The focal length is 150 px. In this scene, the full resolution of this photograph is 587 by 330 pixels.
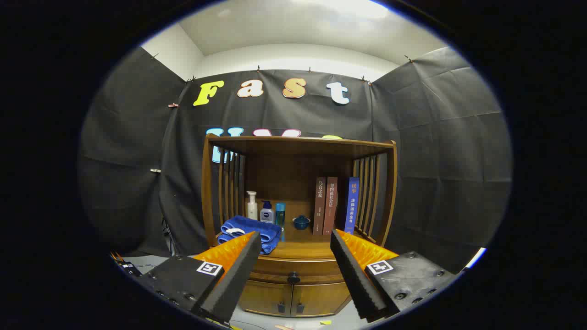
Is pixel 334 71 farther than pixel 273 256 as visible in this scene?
Yes

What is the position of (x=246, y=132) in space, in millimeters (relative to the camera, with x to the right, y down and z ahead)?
(-400, -352, 1115)

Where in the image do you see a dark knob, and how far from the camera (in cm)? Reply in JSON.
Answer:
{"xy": [293, 277], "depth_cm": 33.5}

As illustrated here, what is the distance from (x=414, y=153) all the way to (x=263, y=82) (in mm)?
1436

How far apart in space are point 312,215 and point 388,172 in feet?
1.487

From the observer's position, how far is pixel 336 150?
0.491m

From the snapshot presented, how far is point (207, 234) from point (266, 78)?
1487mm

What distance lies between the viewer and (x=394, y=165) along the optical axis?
1.209ft

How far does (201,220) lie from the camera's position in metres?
1.046

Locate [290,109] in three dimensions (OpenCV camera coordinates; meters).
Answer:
(-0.055, -0.581, 1.144)

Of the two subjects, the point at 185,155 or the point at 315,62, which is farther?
the point at 315,62

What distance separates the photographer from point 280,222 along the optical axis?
1.913ft

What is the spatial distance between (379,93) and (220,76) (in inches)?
65.47

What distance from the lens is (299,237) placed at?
0.524m

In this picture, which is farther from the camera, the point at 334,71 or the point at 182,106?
the point at 334,71

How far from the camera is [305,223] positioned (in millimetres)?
601

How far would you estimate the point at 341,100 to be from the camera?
1.174 m

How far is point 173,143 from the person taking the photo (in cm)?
98.1
